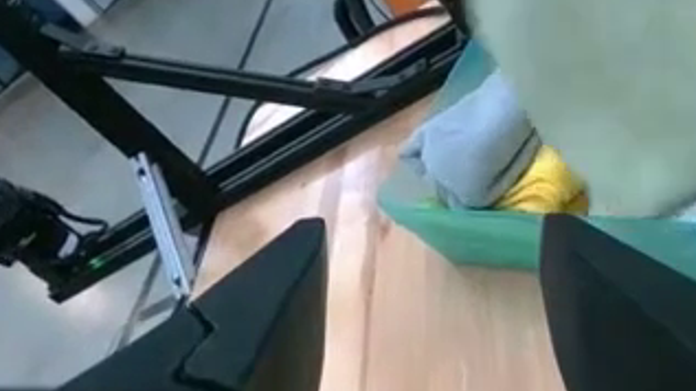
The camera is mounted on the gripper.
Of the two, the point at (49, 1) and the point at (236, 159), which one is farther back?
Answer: point at (49, 1)
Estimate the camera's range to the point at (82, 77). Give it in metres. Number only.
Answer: 0.681
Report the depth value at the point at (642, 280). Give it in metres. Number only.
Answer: 0.082
